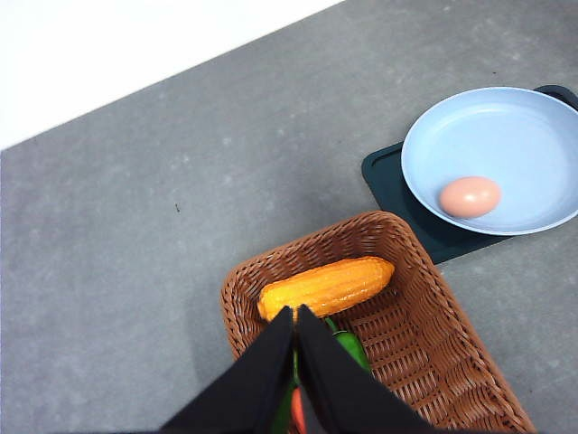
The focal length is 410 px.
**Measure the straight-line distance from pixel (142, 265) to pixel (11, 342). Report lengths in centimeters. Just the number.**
18.1

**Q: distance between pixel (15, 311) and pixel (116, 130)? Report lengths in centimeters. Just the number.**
31.0

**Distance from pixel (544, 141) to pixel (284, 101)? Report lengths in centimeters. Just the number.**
35.2

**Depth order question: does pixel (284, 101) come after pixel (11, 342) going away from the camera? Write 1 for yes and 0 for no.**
1

